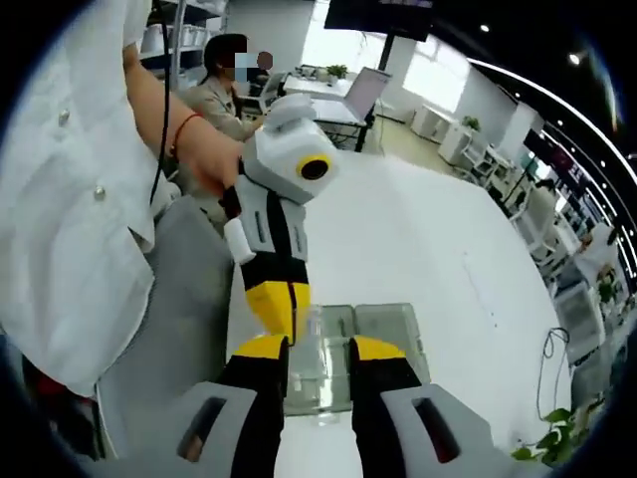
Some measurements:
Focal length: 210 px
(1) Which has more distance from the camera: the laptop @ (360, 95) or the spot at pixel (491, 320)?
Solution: the laptop @ (360, 95)
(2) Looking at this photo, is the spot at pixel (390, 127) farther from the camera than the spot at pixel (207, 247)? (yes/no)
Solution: yes
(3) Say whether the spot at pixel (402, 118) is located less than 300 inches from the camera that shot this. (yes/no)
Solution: yes
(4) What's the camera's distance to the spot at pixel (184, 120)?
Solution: about 7.2 inches
